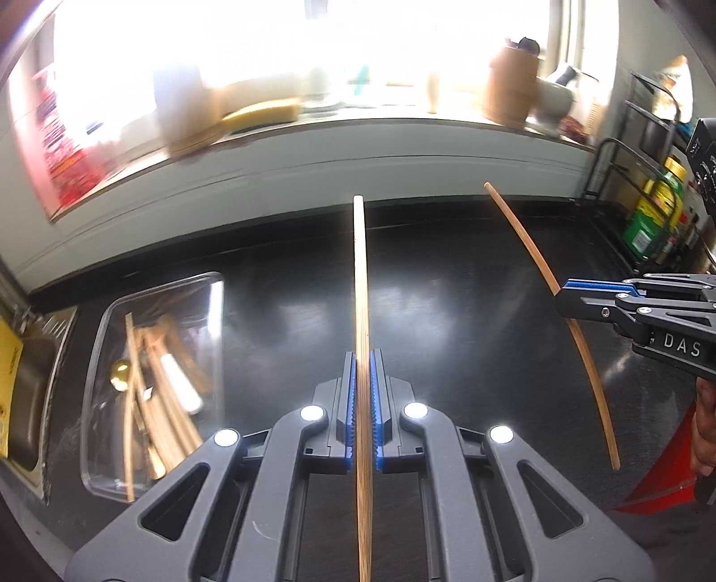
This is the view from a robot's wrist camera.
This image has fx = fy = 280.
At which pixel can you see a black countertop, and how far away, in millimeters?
448,314, 319 mm

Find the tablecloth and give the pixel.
I'd need a view that shows the tablecloth, and this one doesn't.

